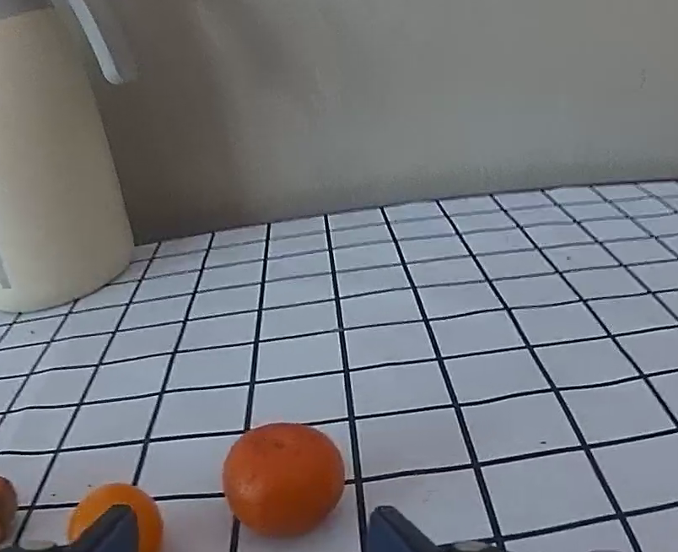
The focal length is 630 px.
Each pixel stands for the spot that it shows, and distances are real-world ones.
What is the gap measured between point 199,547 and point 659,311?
0.905ft

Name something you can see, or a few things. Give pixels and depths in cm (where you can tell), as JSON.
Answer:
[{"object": "mandarin", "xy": [284, 479], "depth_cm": 20.1}, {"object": "checked table", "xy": [607, 347], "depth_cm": 30.3}, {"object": "orange", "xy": [148, 525]}]

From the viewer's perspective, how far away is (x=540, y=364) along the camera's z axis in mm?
297

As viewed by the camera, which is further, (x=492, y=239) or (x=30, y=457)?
(x=492, y=239)

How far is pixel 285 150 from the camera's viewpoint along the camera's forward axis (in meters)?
0.540

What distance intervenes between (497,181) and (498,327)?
258mm

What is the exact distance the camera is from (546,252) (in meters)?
0.415

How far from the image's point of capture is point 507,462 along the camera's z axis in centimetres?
23.6

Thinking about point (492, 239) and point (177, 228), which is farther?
point (177, 228)

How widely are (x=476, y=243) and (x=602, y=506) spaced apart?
25.7 centimetres

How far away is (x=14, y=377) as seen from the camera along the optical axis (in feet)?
1.136

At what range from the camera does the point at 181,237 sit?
1.737 ft

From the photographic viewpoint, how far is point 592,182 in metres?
0.560

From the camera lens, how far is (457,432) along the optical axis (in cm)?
25.8

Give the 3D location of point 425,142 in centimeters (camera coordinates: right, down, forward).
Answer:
(7.7, -11.8, 54.3)

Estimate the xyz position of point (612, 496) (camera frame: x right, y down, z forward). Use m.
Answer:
(0.105, 0.078, 0.210)

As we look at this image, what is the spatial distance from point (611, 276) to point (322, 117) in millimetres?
276

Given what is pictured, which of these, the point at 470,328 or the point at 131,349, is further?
the point at 131,349
